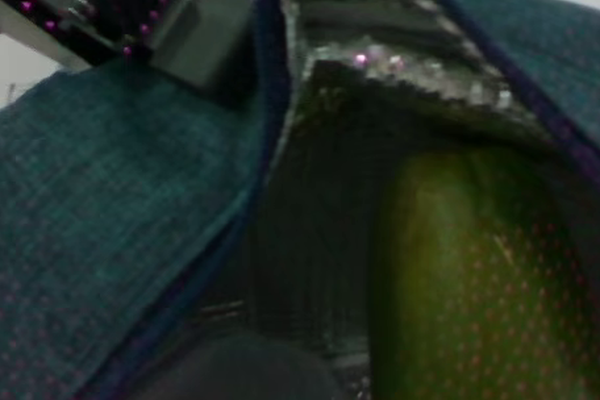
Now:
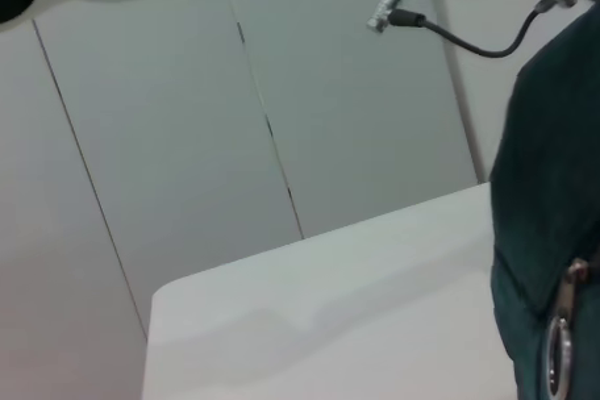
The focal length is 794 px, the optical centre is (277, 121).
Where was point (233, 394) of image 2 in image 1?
out of view
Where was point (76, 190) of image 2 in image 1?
out of view
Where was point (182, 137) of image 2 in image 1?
out of view
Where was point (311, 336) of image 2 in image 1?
out of view
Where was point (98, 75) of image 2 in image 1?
out of view
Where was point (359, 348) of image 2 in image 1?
out of view
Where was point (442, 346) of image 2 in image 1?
out of view
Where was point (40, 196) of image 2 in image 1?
out of view
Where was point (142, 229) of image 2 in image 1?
out of view
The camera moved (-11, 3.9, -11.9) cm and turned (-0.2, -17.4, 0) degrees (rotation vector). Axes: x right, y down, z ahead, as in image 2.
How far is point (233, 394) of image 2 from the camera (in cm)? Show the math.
Match in image 1: out of view, so can't triangulate
Depth ≈ 56.8 cm
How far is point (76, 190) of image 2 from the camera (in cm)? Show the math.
Match in image 1: out of view, so can't triangulate
Depth ≈ 160.9 cm
